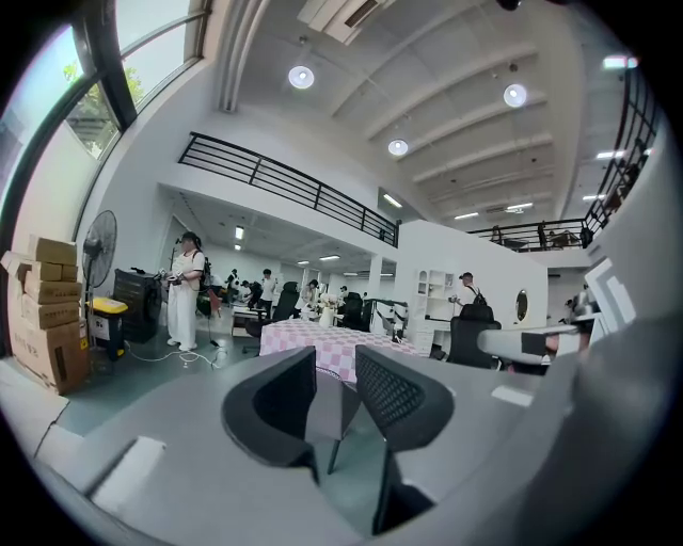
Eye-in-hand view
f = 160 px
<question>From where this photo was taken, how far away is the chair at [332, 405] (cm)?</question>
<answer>~49.9cm</answer>
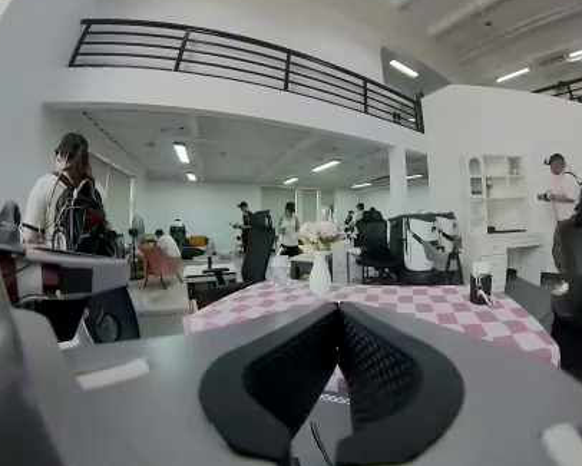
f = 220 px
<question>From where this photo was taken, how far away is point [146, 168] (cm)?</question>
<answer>~545.3cm</answer>
